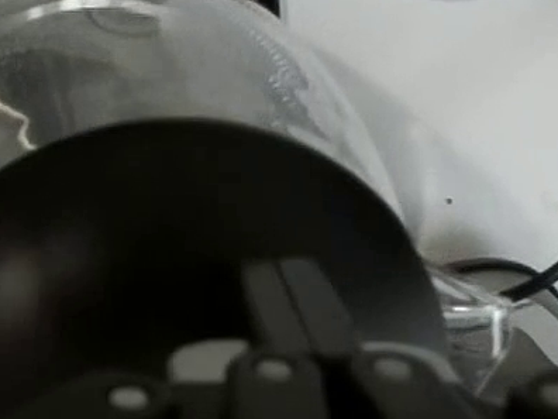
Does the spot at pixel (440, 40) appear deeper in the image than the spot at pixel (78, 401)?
Yes
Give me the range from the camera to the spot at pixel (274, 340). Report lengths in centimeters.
13.8 cm
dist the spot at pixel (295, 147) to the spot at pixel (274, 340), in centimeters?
6.0 cm
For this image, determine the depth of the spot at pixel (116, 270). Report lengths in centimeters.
17.7 cm
